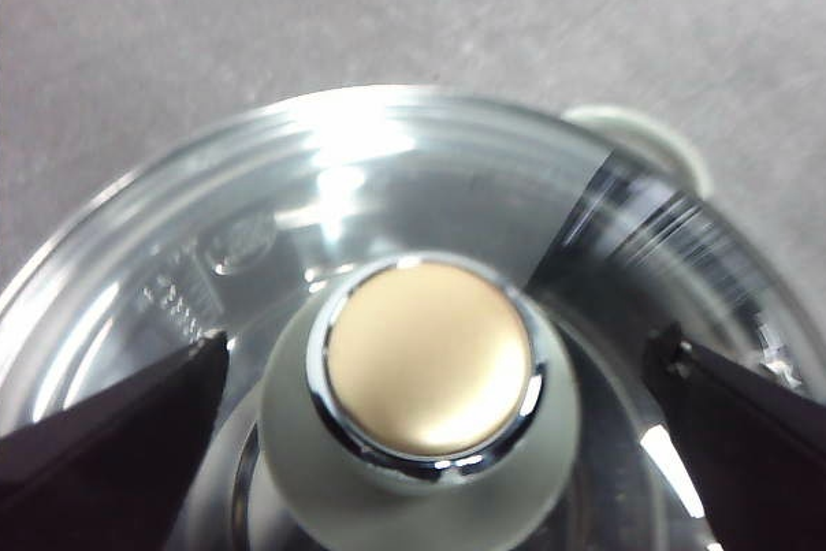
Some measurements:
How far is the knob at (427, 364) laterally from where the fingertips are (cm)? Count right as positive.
-0.2
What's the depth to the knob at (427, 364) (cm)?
12.3
